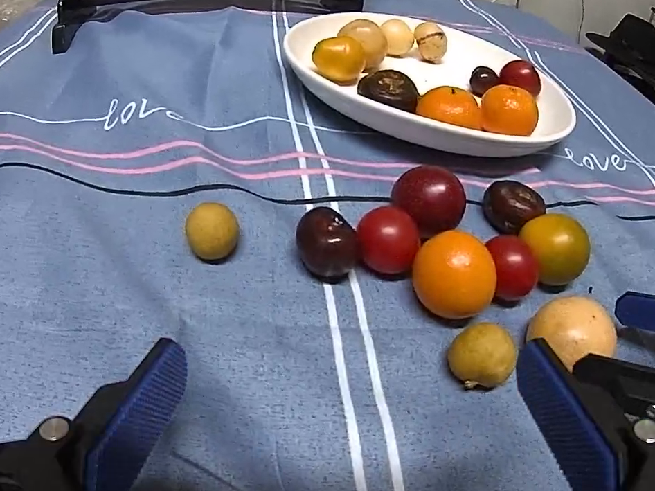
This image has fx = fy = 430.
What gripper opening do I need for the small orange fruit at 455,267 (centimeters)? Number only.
3.7
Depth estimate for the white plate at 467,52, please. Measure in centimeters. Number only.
42.2
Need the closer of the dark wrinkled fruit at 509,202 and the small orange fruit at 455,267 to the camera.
small orange fruit
